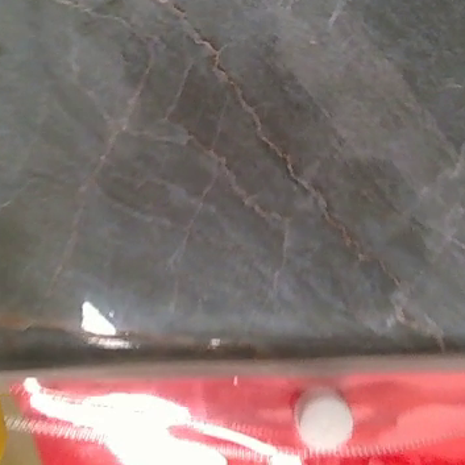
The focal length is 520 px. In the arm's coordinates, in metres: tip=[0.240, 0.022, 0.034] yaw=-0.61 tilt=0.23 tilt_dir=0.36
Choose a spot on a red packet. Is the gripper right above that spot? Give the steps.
Red packet: pixel (383, 461)
Going straight down, the gripper lands at: (237, 332)
Offset right in the picture: about 0.033 m
Offset up in the picture: about -0.033 m
Picture right, in the arm's axes = (cos(yaw), sin(yaw)) = (cos(-0.61), sin(-0.61)) = (0.820, -0.573)
Picture up, in the arm's axes = (-sin(yaw), cos(yaw)) = (0.573, 0.820)
Move = offset right * picture right + offset up * picture up = 0.033 * (0.820, -0.573) + (-0.033) * (0.573, 0.820) = (0.008, -0.046) m
Target = tip + move = (0.240, 0.022) + (0.008, -0.046) = (0.248, -0.024) m
Length of the move = sqrt(0.008^2 + (-0.046)^2) = 0.047 m
Lined up (within 0.02 m)? 0.047 >= 0.02, so no
